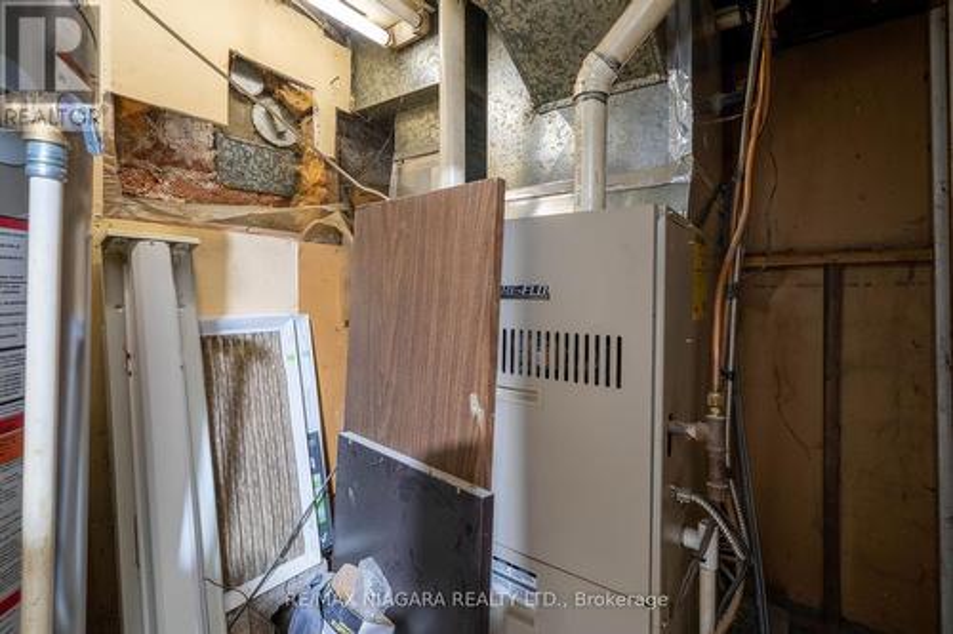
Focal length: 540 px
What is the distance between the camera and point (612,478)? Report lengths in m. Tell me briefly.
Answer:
Roughly 0.95 m from the viewpoint.
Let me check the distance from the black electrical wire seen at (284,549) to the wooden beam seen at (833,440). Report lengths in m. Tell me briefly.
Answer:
About 1.46 m, straight-line.
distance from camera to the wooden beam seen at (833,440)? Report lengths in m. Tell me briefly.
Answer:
Depth: 1.44 m.
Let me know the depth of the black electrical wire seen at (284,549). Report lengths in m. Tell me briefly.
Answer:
Close to 1.33 m.
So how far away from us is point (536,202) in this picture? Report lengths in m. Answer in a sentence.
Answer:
It's 1.32 m away.
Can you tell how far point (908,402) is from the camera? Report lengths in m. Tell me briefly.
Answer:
Roughly 1.36 m.
